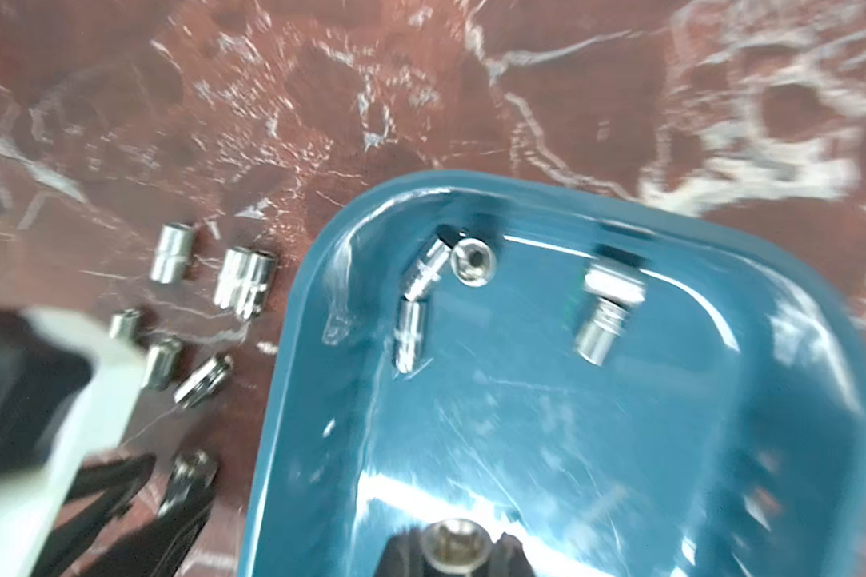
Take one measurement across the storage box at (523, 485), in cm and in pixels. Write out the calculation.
Real size ~ 17.0 cm
Edge pixels: (261, 443), (864, 541)
Apparent size = sqrt((864 - 261)**2 + (541 - 443)**2) = 611 px
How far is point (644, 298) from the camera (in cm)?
20.6
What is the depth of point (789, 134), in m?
0.196
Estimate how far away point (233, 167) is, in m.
0.240
